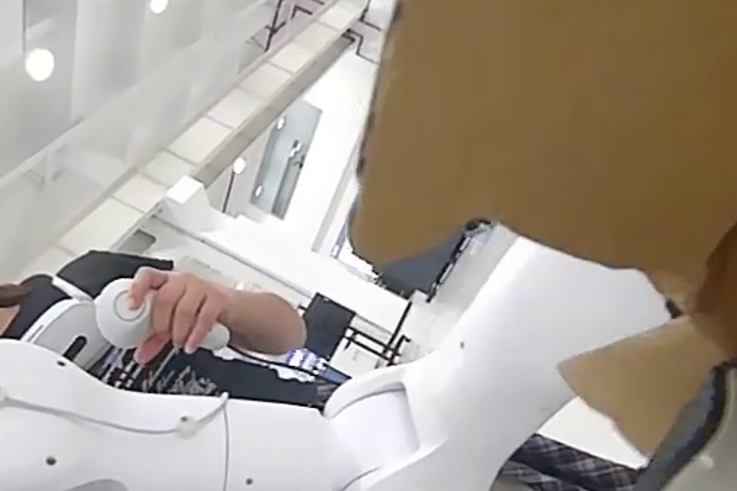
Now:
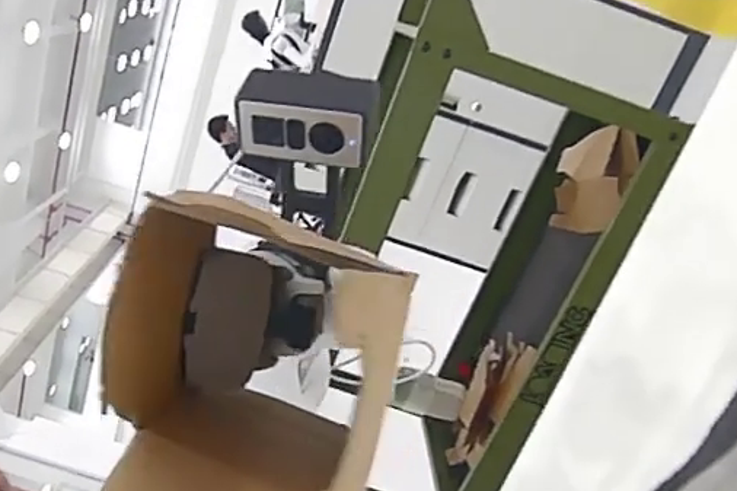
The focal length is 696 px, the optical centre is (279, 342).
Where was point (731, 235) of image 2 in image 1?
out of view
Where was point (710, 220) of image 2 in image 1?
out of view
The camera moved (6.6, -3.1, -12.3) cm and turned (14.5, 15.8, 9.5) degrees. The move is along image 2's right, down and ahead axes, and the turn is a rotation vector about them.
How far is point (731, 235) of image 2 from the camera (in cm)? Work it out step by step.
Match in image 1: out of view, so can't triangulate
Estimated depth ≈ 40.8 cm
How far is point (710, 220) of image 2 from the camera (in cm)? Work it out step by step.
Match in image 1: out of view, so can't triangulate
Estimated depth ≈ 43.1 cm
